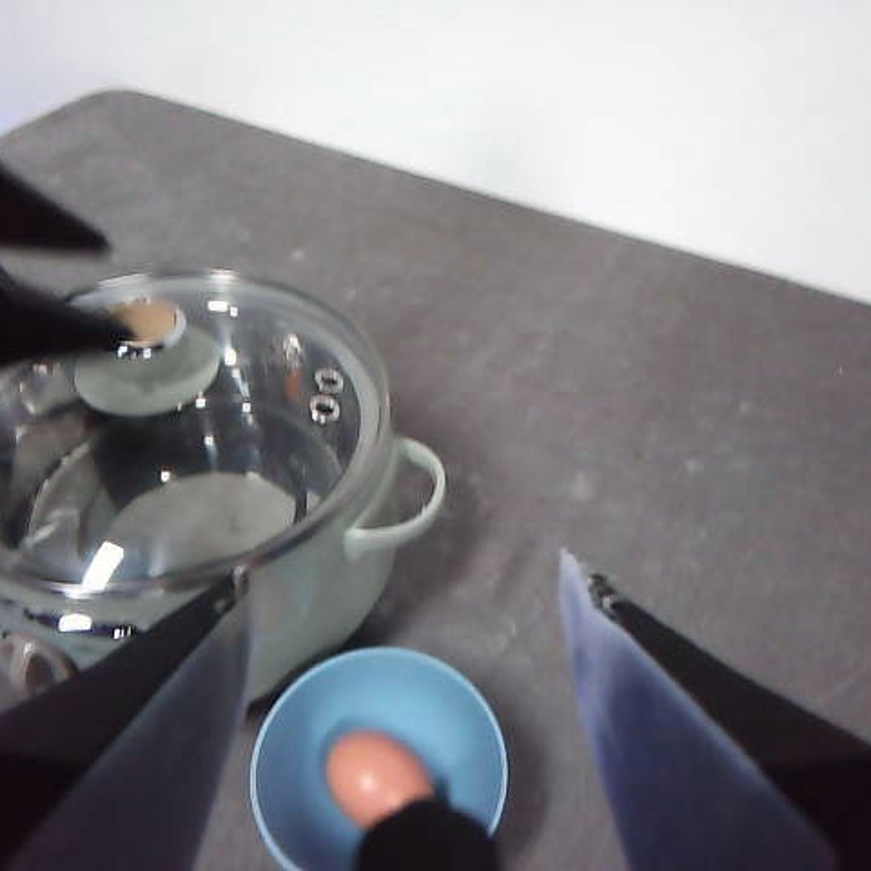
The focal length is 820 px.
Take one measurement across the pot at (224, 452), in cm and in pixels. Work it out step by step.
True size ≈ 19.1 cm
Edges: (83, 355), (293, 670)
Apparent size = sqrt((293 - 83)^2 + (670 - 355)^2) = 379 px
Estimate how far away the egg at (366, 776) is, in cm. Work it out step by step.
True size ≈ 4.4 cm
Edges: (333, 793), (415, 753)
Apparent size = sqrt((415 - 333)^2 + (793 - 753)^2) = 91 px
Depth = focal length * true size / apparent size = 820 * 4.4 / 91 = 39.6 cm
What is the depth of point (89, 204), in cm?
83.6
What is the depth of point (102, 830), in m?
0.08
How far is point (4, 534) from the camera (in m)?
0.41
